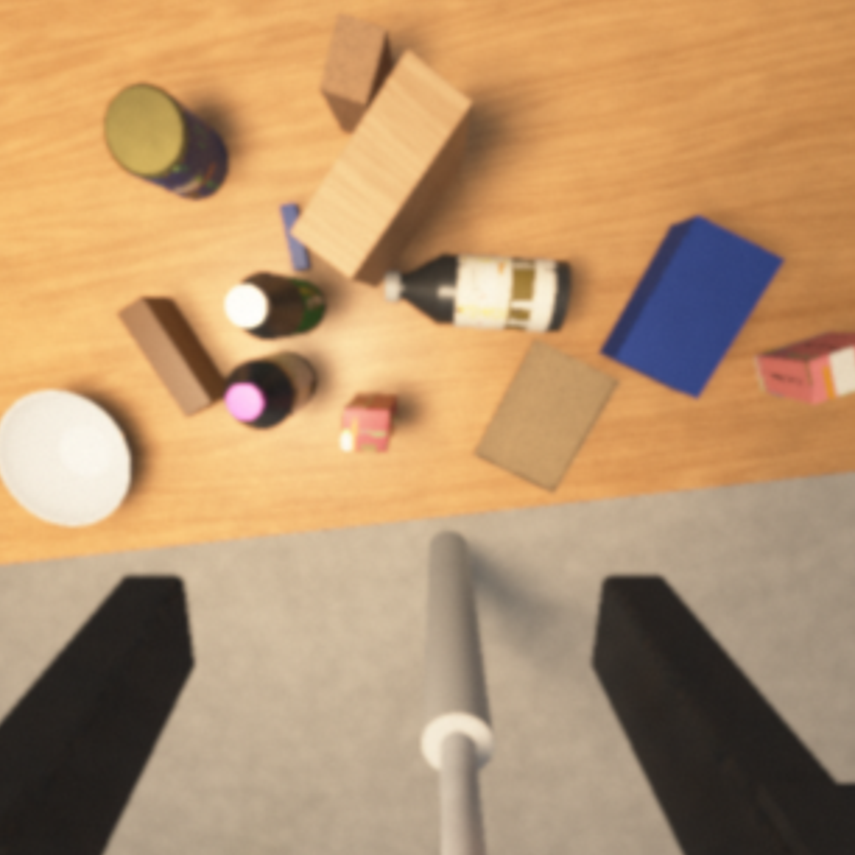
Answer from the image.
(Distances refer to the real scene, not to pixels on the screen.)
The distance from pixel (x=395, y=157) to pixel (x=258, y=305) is 14.5 centimeters.
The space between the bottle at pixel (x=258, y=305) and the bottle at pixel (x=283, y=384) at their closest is 1.8 centimeters.
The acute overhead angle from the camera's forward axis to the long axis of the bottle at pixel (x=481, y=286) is 90 deg.
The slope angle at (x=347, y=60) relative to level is 0 deg.
